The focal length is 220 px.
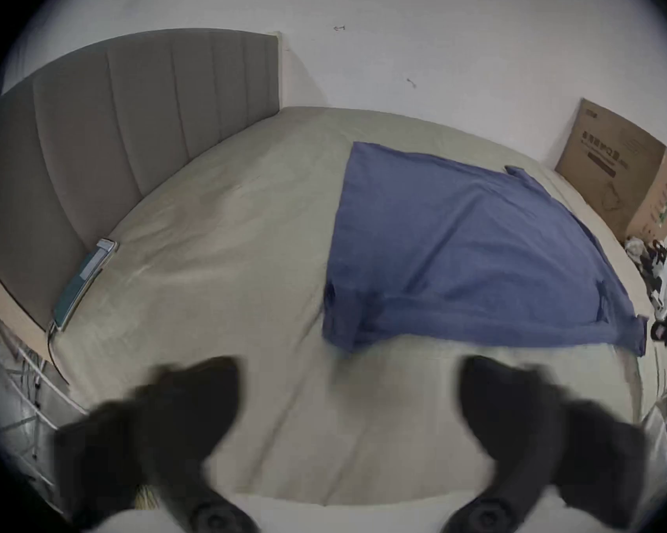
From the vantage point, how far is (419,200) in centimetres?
31.8

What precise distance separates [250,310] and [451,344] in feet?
0.593

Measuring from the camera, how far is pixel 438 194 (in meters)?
0.332

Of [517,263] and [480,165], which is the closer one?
[517,263]

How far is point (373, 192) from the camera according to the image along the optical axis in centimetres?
32.2

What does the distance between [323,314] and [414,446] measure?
0.422 feet

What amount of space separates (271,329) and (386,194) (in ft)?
0.836

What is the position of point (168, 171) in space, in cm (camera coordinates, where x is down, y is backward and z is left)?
(-20.6, -37.8, 36.9)

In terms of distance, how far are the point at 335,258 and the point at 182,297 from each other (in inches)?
6.51

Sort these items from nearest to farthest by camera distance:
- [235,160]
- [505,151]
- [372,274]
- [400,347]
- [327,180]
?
[400,347], [372,274], [327,180], [235,160], [505,151]

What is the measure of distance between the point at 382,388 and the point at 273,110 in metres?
0.995

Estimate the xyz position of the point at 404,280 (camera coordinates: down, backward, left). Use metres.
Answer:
(0.014, -0.214, -0.070)

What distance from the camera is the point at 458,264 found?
23.2 cm

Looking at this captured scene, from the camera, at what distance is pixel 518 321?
0.182 metres

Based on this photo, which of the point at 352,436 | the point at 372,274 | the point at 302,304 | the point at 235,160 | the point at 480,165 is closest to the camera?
the point at 352,436

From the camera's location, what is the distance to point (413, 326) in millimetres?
183

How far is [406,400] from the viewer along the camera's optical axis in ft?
0.462

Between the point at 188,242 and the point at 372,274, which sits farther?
the point at 188,242

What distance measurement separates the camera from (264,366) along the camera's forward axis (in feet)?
0.516

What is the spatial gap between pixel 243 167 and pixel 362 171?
0.229 metres

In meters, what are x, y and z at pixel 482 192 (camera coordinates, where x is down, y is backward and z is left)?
(-0.142, -0.349, -0.284)

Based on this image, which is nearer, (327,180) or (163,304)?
(163,304)

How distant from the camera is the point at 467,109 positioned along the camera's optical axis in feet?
2.336
